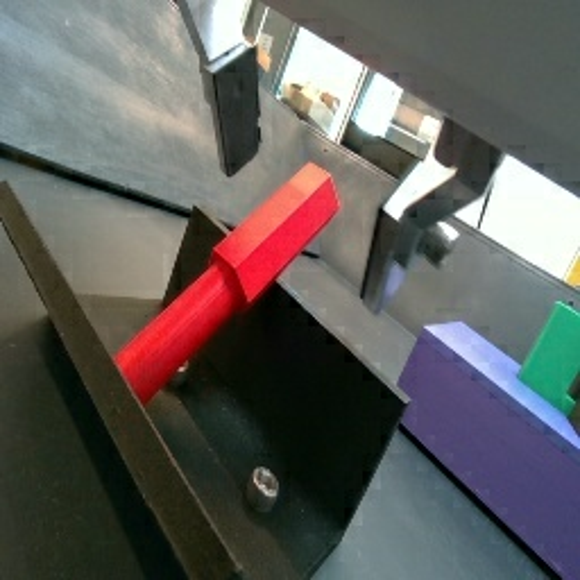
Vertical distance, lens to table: 3.2 inches
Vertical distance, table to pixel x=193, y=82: 3.8 inches
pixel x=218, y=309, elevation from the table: 1.5 inches
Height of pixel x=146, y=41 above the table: 3.9 inches
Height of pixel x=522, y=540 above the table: 0.0 inches
